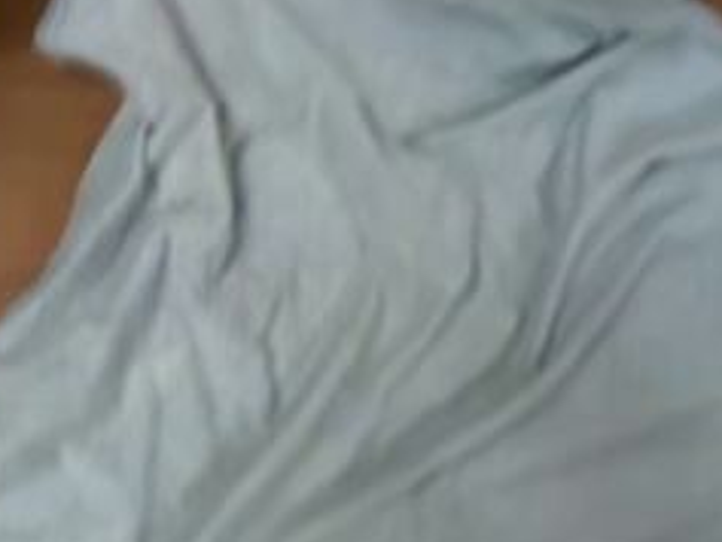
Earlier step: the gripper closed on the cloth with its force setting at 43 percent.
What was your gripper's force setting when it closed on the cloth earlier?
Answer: 43 percent
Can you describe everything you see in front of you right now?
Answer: A pale, grey-blue piece of cloth fills most of the view, lying loosely with many creases and folds. A brown surface shows beside it at the left edge and in the upper corners. The picture is rather blurry.
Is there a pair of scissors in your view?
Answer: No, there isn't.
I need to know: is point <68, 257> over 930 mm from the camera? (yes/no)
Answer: No.
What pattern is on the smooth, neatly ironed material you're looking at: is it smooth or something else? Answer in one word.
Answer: Wrinkled
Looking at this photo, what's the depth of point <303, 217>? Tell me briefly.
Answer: 403 mm, roughly.
